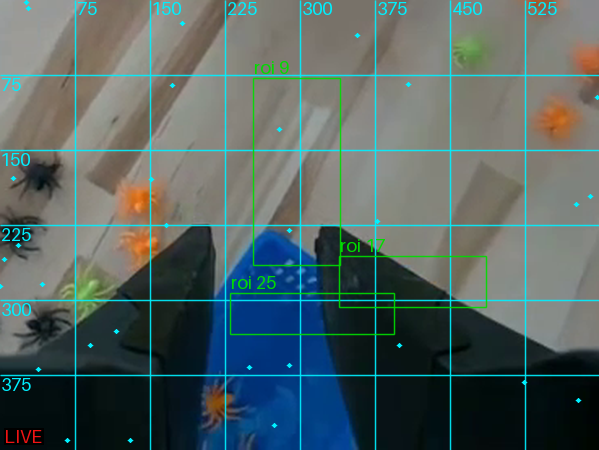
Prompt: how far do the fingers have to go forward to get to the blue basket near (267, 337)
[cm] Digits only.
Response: 14.8

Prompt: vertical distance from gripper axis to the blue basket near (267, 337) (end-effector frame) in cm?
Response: 13.8 down

